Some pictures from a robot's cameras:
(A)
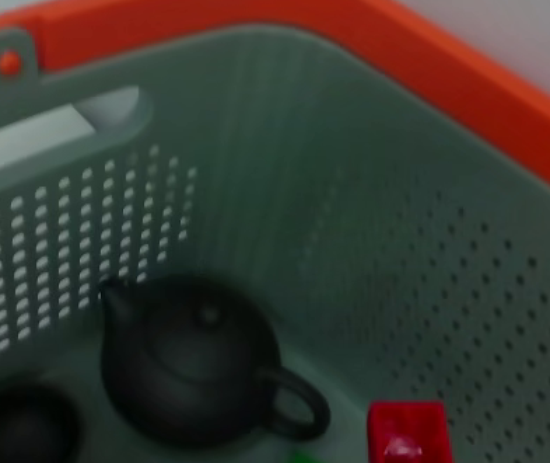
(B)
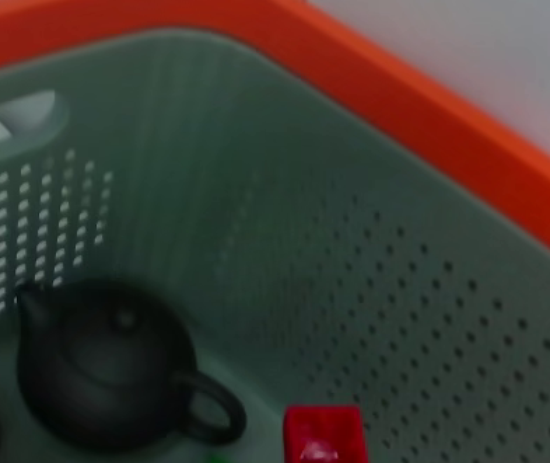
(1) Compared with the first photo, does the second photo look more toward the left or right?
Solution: right
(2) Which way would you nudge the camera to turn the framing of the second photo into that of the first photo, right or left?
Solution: left
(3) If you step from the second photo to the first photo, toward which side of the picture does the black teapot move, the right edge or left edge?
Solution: right edge
